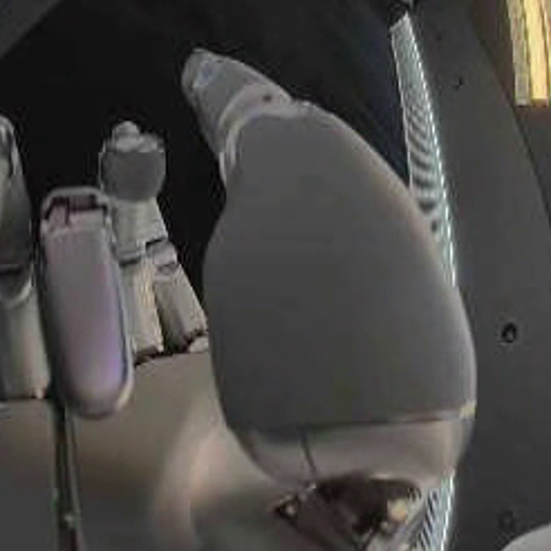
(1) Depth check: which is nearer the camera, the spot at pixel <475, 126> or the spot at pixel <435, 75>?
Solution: The closer one is the spot at pixel <475, 126>.
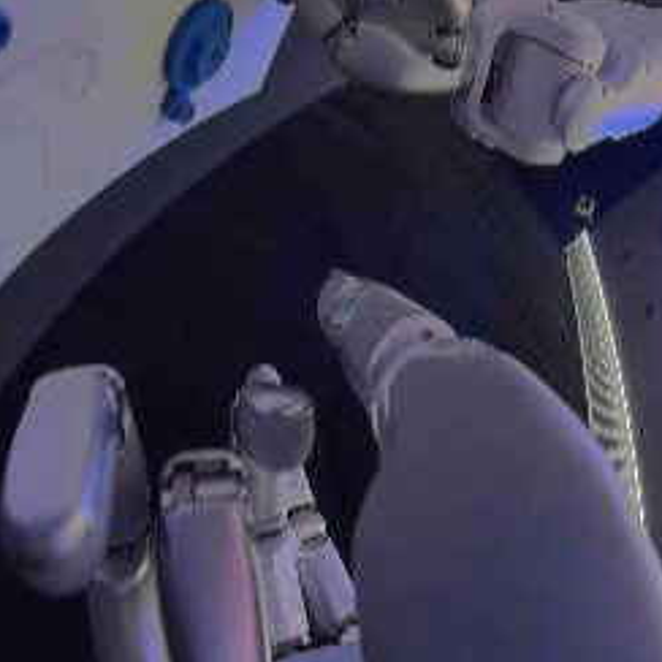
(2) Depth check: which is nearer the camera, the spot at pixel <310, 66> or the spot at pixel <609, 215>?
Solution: The closer one is the spot at pixel <310, 66>.
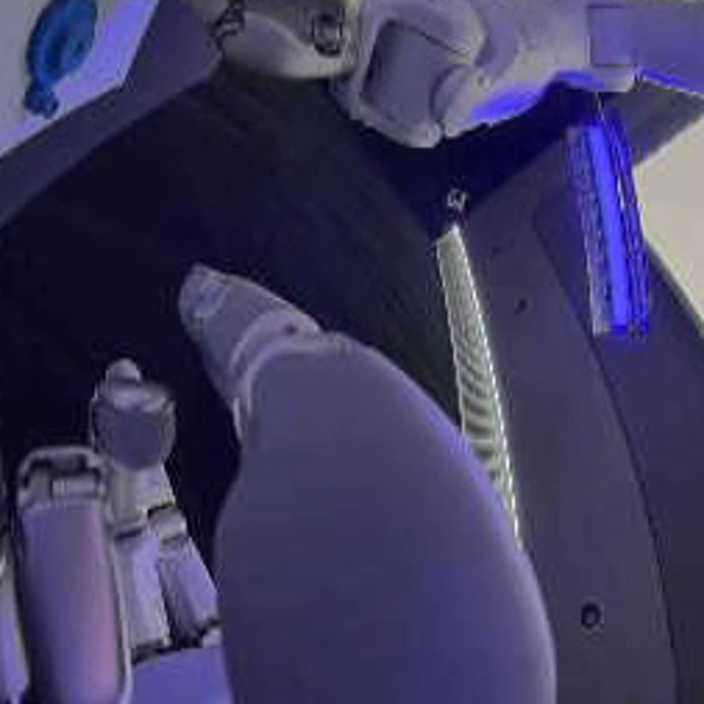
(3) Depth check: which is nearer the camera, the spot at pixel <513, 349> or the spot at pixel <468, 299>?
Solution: The closer one is the spot at pixel <513, 349>.
